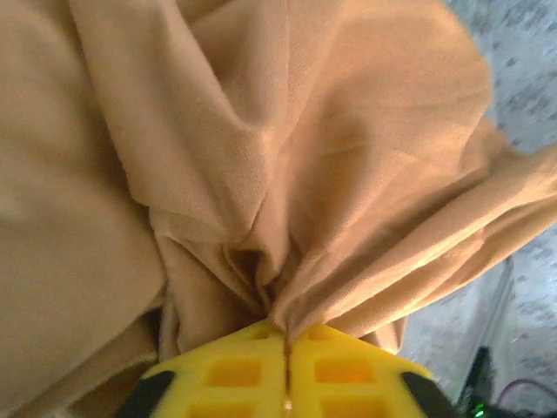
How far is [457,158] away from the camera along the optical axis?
106mm

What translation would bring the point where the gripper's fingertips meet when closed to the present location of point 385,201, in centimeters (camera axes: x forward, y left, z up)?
(0.3, -2.7, 3.7)

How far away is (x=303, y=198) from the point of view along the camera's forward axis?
9.5 centimetres

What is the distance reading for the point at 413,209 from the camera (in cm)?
10.1

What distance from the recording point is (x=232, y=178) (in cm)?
7.8

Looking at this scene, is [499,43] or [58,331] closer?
[58,331]

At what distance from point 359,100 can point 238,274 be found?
0.059 m

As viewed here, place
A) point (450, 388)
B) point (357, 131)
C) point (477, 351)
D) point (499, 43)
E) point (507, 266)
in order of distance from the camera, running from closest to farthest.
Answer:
point (357, 131)
point (450, 388)
point (477, 351)
point (499, 43)
point (507, 266)

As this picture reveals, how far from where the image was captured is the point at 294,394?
0.058m

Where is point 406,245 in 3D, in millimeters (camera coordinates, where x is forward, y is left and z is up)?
(91, -33, -10)

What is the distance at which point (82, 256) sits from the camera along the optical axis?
3.08 inches

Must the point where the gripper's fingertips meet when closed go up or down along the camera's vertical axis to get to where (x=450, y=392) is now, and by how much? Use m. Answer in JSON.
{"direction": "down", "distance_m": 0.142}

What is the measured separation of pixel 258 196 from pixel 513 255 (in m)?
0.631

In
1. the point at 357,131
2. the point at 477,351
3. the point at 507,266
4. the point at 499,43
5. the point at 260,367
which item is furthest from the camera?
the point at 507,266

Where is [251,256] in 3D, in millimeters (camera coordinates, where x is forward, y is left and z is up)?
(89, 8, -12)

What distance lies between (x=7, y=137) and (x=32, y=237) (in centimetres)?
2.2

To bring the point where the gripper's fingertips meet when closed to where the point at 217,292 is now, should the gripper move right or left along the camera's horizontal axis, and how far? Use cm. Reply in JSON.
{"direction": "left", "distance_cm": 1.9}

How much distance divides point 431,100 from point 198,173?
74mm

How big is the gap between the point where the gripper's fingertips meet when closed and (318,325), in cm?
1.4

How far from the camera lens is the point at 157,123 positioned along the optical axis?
7.8 centimetres

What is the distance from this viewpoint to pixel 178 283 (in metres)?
0.085

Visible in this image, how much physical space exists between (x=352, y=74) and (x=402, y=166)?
0.030 m

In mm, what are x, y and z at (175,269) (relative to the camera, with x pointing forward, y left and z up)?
(85, 27, -15)

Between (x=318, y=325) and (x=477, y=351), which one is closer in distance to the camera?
(x=318, y=325)

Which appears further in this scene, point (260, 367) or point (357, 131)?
point (357, 131)

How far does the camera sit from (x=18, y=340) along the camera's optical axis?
7.1cm

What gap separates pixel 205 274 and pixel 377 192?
0.166ft
